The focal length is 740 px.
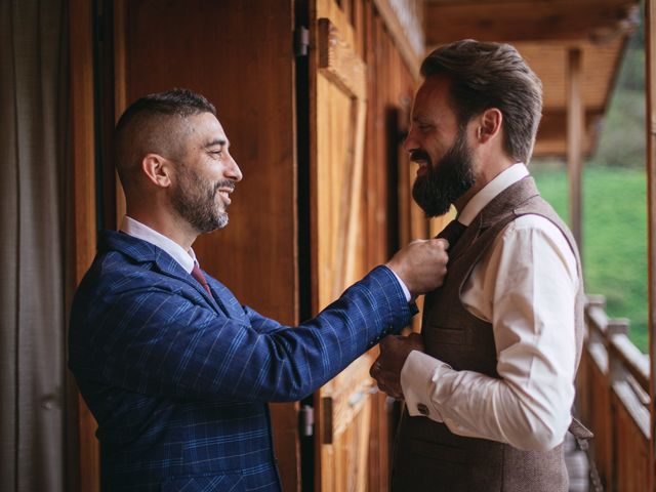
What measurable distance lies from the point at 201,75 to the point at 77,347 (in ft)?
3.72

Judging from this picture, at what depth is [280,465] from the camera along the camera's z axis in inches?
97.2

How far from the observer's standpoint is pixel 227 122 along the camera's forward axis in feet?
8.07

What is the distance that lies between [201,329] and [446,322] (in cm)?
54

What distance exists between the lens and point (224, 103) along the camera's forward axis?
246 centimetres

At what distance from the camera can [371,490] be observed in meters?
3.65

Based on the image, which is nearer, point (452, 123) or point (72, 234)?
point (452, 123)

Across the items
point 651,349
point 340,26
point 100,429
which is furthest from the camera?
point 340,26

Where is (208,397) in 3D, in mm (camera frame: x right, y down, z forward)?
(-260, 330, 1619)

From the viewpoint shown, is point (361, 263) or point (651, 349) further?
point (361, 263)

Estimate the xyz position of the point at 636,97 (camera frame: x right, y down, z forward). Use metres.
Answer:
(10.74, -5.17, 25.89)

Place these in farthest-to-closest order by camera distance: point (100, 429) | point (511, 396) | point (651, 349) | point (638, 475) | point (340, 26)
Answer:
point (638, 475) → point (340, 26) → point (651, 349) → point (100, 429) → point (511, 396)

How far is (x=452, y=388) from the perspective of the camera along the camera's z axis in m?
1.52

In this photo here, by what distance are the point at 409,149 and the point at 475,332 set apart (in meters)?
0.50

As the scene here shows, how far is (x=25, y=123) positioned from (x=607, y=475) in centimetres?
362

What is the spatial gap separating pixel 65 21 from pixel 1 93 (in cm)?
31

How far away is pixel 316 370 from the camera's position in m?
1.65

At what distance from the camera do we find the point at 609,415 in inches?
162

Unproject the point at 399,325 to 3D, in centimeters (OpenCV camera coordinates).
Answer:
(17, 19, 174)

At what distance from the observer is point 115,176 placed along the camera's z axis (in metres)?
2.49

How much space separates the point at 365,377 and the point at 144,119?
72.2 inches

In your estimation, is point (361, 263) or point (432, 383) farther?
point (361, 263)

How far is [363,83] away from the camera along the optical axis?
3209 millimetres
